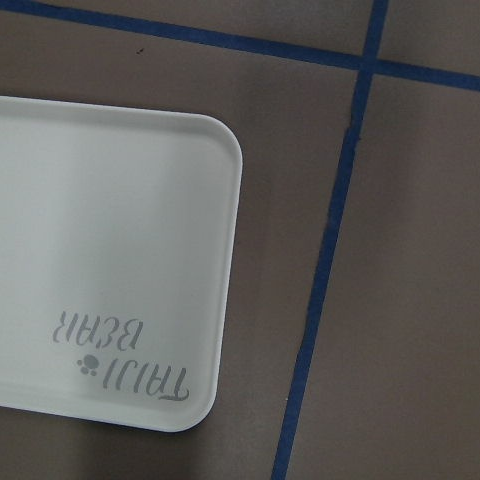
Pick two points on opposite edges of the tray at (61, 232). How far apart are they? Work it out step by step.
Physical size ~ 22.4 cm
Opposite edges: (38, 411), (66, 103)
Apparent size = sqrt((66 - 38)**2 + (411 - 103)**2) = 309 px
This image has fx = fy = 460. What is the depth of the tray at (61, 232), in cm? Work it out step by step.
Distance from the camera = focal length * physical size / apparent size = 460 * 22.4 / 309 = 33.3 cm
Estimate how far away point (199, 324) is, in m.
0.330
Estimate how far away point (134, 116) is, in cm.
32.9
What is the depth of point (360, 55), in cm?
32.0
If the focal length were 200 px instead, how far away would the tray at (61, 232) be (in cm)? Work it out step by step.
Distance from the camera = focal length * physical size / apparent size = 200 * 22.4 / 309 = 14.5 cm
